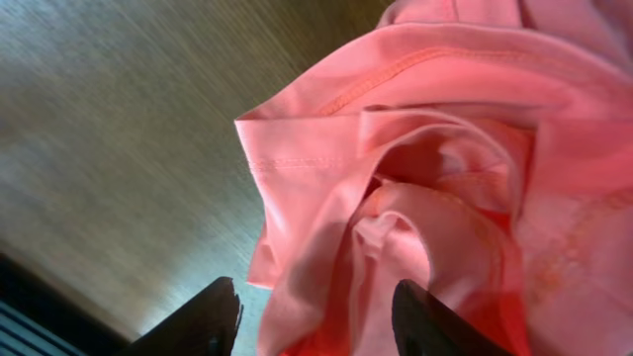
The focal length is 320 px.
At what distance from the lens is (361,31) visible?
138 millimetres

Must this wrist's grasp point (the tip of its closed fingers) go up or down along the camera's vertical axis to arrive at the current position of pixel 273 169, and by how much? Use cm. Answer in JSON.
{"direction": "up", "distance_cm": 3.8}

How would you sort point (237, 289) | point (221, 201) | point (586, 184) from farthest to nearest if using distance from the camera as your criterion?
point (237, 289) → point (221, 201) → point (586, 184)

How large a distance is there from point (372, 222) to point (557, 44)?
7.5 cm

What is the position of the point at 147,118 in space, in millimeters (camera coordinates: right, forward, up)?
(-86, 166, 31)

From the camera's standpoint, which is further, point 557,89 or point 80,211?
point 80,211

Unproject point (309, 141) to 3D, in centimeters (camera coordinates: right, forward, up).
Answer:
(-0.2, 11.3, 1.2)

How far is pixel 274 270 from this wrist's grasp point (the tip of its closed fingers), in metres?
0.033

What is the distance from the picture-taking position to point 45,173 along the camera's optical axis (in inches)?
7.42

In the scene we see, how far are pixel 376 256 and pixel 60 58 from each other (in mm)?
175

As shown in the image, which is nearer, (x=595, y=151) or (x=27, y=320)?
(x=595, y=151)

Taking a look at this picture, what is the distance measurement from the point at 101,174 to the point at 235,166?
82mm

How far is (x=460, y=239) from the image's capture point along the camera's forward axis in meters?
0.094

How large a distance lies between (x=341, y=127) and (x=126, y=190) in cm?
14.6

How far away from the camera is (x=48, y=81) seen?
0.162 metres

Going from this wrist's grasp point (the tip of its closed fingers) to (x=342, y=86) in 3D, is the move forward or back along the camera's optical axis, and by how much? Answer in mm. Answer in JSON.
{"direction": "forward", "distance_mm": 18}

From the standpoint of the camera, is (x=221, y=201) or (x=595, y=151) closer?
(x=595, y=151)

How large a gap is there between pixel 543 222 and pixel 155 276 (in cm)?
22.4

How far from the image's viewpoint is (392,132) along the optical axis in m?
0.104

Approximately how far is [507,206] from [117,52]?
178 mm

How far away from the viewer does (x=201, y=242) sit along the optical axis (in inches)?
7.93

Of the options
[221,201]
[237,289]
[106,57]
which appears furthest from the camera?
[237,289]

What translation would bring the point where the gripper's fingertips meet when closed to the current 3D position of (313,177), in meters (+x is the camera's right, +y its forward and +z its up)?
(0.000, 0.019, 0.035)

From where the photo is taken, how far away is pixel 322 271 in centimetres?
10.4

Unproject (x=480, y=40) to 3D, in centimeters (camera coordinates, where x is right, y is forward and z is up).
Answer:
(5.1, 9.7, 4.2)

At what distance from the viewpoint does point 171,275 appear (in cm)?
21.8

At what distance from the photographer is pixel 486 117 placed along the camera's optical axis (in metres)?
0.102
